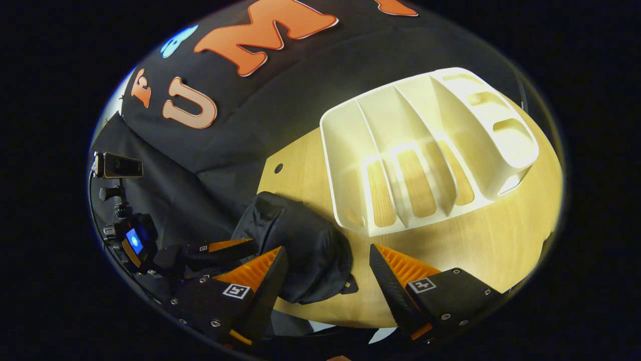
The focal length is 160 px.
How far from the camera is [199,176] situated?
838 mm

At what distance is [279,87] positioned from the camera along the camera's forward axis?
432 mm

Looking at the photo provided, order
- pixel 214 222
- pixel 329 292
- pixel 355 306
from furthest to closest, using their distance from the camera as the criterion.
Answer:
1. pixel 214 222
2. pixel 329 292
3. pixel 355 306

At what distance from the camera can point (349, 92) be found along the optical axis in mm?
469

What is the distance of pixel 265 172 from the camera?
0.775 m

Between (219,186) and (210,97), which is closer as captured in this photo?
(210,97)

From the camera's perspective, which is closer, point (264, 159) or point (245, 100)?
point (245, 100)

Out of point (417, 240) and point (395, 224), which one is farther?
point (395, 224)

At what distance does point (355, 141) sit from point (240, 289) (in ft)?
1.181

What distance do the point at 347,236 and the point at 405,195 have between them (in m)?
0.153

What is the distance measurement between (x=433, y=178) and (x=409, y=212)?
0.092m

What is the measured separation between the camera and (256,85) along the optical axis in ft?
1.345

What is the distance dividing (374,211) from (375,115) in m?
0.222

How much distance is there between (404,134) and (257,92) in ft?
1.601

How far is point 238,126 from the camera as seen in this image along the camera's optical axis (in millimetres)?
588

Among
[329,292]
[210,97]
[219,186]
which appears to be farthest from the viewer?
[219,186]

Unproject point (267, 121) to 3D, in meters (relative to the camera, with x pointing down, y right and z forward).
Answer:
(-0.298, -0.222, 0.584)

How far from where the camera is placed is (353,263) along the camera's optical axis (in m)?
0.278

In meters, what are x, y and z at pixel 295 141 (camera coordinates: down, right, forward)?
(-0.235, -0.123, 0.721)

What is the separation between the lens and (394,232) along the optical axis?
0.859ft

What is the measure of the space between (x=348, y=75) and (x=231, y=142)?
0.616 meters

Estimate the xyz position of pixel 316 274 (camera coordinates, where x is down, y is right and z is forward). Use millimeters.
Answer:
(183, -10, 251)

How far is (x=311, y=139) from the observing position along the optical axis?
634 mm
